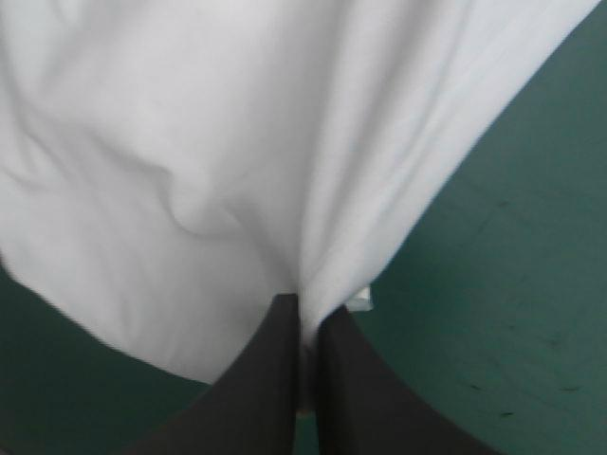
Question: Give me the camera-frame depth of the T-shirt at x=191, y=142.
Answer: 23.4 cm.

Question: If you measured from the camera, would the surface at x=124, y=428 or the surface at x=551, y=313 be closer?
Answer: The surface at x=551, y=313.

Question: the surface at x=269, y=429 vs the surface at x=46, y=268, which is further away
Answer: The surface at x=46, y=268.

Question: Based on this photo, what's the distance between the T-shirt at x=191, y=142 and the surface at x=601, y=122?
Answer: 19.1 cm.

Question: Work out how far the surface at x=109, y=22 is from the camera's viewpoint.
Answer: 23.5 cm.

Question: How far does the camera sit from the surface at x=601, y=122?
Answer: 21.3 cm.

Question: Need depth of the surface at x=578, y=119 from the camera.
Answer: 21.4 cm.

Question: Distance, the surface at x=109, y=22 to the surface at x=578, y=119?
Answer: 22.8 cm.

